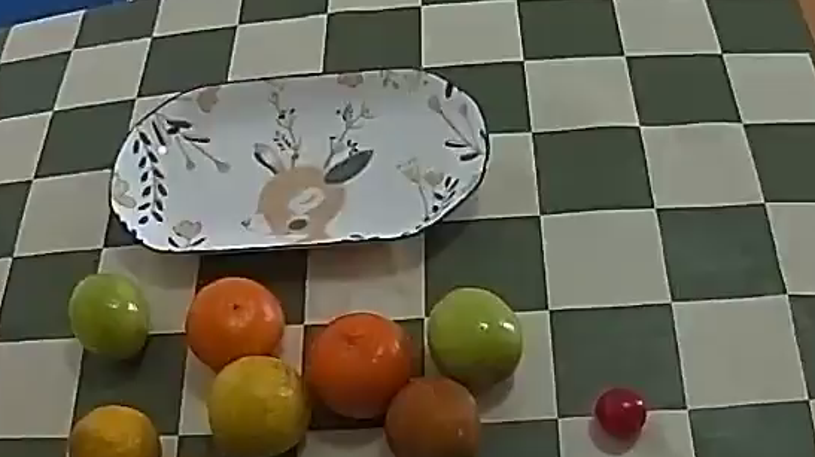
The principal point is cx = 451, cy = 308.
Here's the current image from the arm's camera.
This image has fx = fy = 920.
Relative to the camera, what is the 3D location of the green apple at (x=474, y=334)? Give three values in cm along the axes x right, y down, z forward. 1.7, 0.7, 53.9
